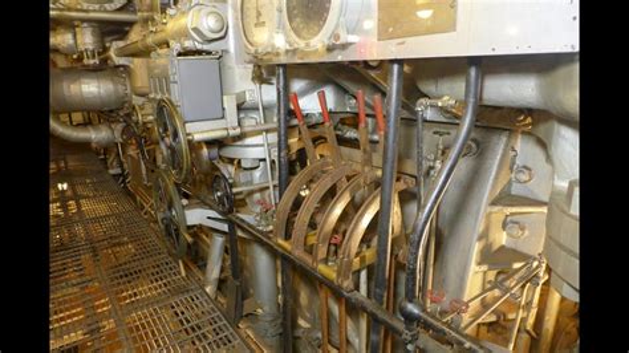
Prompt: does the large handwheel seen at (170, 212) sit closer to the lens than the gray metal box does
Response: nope

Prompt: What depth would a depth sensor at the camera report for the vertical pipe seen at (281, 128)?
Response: about 203 cm

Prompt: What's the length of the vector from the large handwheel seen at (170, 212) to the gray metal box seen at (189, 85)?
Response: about 89 cm

